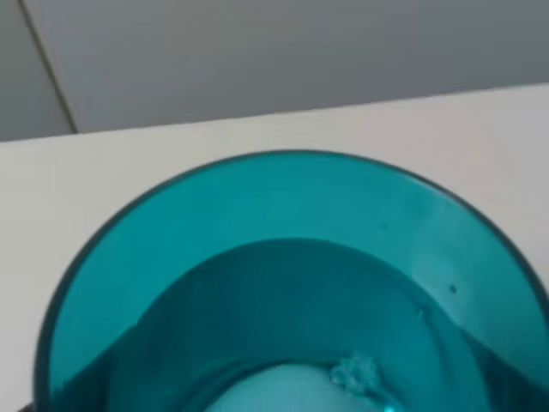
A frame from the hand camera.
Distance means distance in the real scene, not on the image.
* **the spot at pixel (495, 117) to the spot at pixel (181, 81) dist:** 0.23 m
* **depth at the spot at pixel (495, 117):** 0.28 m
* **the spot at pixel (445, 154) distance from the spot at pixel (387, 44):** 0.17 m
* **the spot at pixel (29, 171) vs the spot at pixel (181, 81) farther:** the spot at pixel (181, 81)
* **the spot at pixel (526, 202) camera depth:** 0.24 m
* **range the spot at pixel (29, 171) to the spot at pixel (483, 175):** 0.22 m
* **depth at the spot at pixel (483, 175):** 0.25 m
